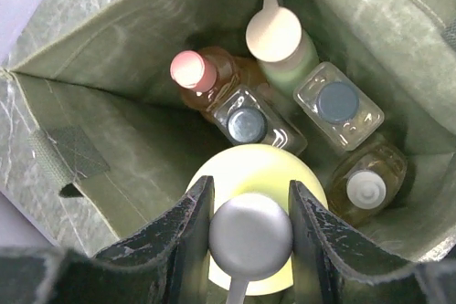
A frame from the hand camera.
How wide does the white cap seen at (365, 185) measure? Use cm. 2.9 centimeters
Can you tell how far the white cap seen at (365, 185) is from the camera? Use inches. 10.7 inches
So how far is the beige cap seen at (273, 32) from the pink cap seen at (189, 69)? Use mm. 77 millimeters
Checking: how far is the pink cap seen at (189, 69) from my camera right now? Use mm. 295 millimeters
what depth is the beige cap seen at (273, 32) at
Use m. 0.302 meters
